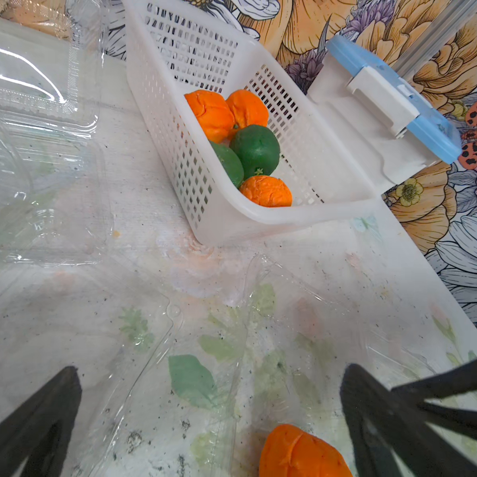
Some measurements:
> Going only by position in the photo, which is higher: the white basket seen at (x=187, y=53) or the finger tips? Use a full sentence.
The white basket seen at (x=187, y=53) is higher in the photo.
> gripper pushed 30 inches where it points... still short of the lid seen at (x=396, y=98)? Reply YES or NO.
NO
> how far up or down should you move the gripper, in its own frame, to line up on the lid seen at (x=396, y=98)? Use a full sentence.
The up/down offset of the lid seen at (x=396, y=98) from the tool axis, in gripper coordinates, is 7 centimetres up.
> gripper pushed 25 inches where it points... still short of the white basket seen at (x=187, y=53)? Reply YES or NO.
NO
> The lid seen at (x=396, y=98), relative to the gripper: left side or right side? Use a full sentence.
The lid seen at (x=396, y=98) is positioned to the gripper's right.
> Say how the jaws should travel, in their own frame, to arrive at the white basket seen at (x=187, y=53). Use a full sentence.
The hand-frame displacement from the fingertips to the white basket seen at (x=187, y=53) is 4 centimetres left, 13 centimetres up and 40 centimetres forward.
